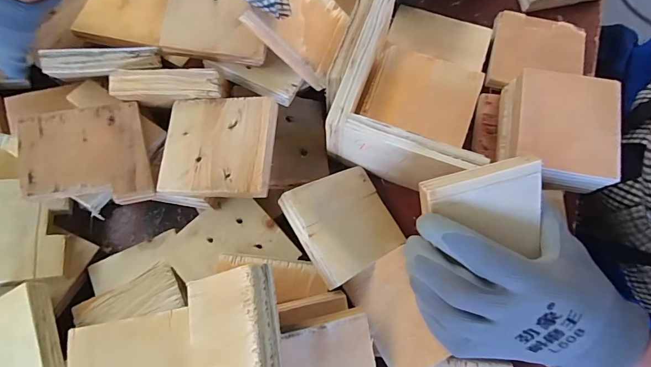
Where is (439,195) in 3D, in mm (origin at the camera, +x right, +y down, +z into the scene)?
(78, 8, 258)

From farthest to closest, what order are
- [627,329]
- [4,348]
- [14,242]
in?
[14,242], [4,348], [627,329]

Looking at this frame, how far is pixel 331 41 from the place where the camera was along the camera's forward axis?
34.2 centimetres

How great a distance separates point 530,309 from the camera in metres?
0.25

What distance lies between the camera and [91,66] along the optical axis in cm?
30.4

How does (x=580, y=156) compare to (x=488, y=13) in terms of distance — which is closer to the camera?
(x=580, y=156)

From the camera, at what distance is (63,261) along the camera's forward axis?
1.056 ft

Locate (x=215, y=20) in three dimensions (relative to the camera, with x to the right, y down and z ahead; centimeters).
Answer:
(-9.2, -13.7, 31.3)

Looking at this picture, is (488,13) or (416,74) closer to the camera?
(416,74)

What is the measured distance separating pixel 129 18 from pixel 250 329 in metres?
0.32

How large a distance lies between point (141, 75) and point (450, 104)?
259mm

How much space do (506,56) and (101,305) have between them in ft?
1.48

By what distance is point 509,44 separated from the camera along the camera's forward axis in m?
0.39

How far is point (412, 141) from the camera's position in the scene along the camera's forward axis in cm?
28.5

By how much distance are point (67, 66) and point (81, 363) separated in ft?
0.74

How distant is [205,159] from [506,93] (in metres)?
0.28

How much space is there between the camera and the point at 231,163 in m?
0.30

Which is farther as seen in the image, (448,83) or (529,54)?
(529,54)

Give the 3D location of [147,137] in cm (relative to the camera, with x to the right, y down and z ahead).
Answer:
(-16.2, -4.2, 34.1)

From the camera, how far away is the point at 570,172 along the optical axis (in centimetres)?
30.6

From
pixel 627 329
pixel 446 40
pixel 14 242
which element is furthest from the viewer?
pixel 446 40

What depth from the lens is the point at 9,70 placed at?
0.36 meters

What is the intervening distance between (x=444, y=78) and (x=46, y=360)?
1.262 ft
